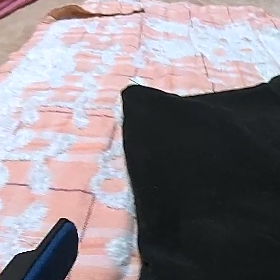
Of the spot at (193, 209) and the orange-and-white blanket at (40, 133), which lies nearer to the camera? Between the spot at (193, 209) and the orange-and-white blanket at (40, 133), the lens is nearest to the spot at (193, 209).
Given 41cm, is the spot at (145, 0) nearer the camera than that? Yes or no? No
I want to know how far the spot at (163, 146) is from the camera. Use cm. The spot at (163, 146) is at a depth of 19.3cm.
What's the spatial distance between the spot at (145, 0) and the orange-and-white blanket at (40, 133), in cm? Measured in 3D, the distance from the spot at (145, 0) to the orange-and-white blanket at (40, 133) is 41.1cm.
